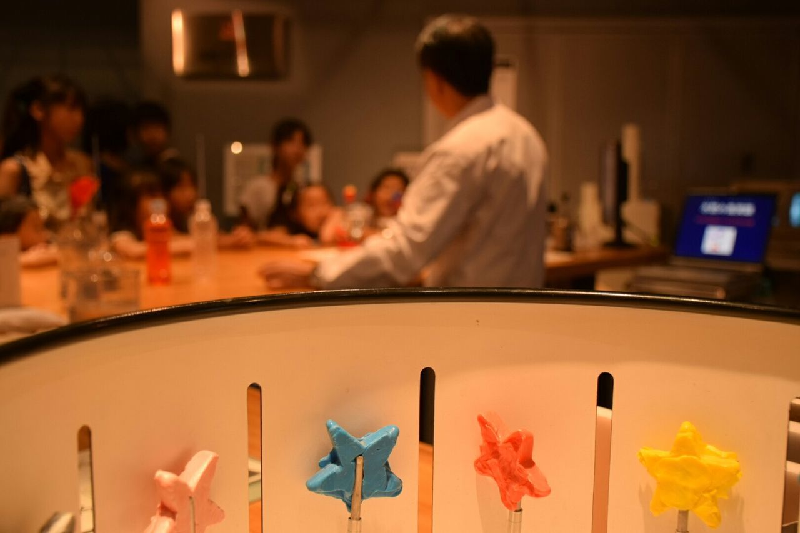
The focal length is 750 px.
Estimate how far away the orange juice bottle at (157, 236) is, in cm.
209.0
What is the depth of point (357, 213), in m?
3.01
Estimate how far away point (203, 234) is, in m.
2.23
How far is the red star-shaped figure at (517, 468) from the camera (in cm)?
66.1
